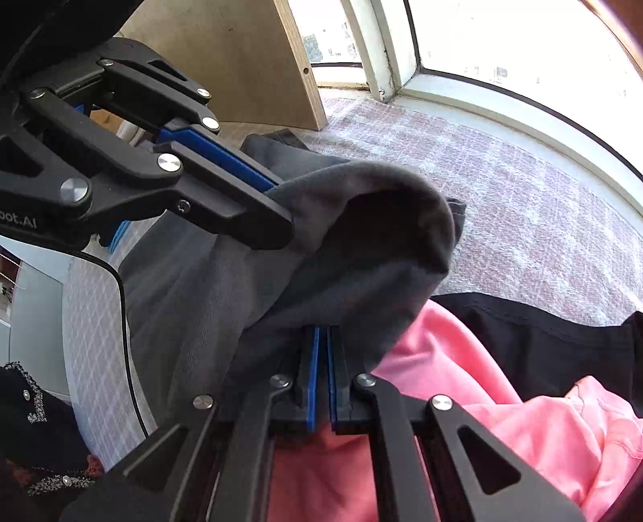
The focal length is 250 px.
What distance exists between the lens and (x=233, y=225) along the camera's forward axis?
72mm

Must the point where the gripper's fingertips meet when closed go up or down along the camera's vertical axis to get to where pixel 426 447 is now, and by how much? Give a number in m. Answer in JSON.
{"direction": "down", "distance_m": 0.020}

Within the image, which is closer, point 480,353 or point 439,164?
point 480,353

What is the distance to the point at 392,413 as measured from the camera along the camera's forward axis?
2.43 inches

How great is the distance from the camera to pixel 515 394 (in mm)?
84

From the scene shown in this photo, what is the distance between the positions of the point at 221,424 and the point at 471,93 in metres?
0.317

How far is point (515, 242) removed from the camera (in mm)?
131

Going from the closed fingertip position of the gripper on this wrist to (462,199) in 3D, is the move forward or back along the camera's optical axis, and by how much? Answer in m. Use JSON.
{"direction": "forward", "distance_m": 0.027}

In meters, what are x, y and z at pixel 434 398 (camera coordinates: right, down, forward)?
(0.036, 0.042, 0.066)

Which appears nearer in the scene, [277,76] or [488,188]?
[488,188]

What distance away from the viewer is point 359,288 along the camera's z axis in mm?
109

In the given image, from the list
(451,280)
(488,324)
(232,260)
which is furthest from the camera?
(451,280)

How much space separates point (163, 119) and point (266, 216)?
6.6 cm

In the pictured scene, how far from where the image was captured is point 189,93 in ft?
0.255

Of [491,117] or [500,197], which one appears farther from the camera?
[491,117]

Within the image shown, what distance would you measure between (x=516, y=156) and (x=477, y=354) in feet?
0.584

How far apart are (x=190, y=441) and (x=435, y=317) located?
0.113m

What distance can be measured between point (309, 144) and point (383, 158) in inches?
3.33

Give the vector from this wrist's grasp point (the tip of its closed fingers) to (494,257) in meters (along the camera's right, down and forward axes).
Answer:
(0.112, -0.043, 0.004)

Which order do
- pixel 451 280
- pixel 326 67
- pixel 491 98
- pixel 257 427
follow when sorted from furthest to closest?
1. pixel 326 67
2. pixel 491 98
3. pixel 451 280
4. pixel 257 427

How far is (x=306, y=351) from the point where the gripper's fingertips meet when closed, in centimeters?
3.5

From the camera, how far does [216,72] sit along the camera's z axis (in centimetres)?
22.1

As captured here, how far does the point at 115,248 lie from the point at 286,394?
44.5 cm

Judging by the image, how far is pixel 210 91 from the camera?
266 mm

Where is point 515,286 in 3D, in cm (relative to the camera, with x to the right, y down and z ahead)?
(12.2, 1.1, 12.1)

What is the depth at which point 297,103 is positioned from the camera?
216 millimetres

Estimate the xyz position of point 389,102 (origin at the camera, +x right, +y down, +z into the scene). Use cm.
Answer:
(7.6, -18.7, 22.7)
